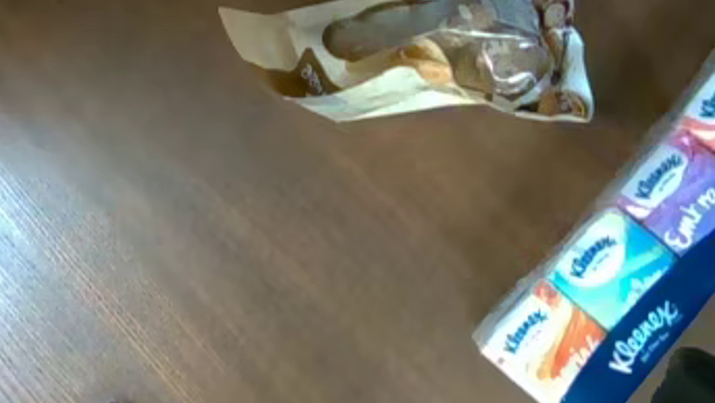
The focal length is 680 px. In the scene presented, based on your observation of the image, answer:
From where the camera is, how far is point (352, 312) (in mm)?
434

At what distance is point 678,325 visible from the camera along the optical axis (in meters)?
0.360

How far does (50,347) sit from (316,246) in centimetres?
19.4

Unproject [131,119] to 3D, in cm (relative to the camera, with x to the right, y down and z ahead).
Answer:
(-15.4, -5.6, 44.8)

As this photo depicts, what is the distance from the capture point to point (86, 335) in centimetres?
44.7

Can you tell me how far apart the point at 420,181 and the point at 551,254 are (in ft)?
0.307

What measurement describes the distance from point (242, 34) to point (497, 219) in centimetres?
19.4

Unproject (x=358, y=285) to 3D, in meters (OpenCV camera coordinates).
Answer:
(0.000, 0.053, 0.434)

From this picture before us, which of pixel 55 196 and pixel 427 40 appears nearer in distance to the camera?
pixel 427 40

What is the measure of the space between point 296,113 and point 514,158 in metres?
0.142

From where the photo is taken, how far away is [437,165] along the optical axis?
43.2 centimetres

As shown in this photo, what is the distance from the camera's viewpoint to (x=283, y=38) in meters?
0.420

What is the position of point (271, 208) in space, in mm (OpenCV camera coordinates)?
(-57, 4, 439)

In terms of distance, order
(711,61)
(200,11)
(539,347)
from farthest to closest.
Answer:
(200,11)
(711,61)
(539,347)

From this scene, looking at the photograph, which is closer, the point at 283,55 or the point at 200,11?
the point at 283,55

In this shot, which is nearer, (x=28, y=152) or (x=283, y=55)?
(x=283, y=55)

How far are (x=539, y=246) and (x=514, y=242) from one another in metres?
0.015

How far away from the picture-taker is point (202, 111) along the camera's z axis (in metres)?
0.444

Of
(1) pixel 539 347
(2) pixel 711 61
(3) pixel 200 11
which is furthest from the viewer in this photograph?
(3) pixel 200 11

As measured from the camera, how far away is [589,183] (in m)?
0.424

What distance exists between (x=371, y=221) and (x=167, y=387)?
17.2 centimetres

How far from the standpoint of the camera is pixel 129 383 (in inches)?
17.49

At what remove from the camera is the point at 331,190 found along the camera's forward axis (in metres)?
0.436
